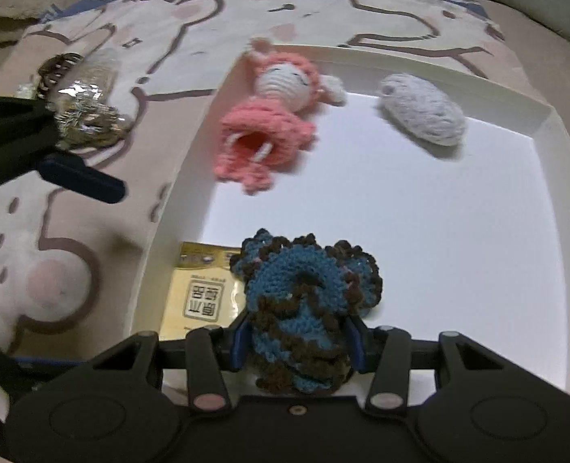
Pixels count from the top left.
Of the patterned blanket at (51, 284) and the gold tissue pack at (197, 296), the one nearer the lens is the gold tissue pack.
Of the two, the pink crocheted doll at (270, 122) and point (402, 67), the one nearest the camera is the pink crocheted doll at (270, 122).
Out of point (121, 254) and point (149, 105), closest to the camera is point (121, 254).
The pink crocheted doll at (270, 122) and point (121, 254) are 149 mm apart.
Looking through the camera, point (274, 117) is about 197 mm away.
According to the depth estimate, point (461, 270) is 190 mm from the camera.
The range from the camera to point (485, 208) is 208 mm.
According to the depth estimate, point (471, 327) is 173 mm from the camera.
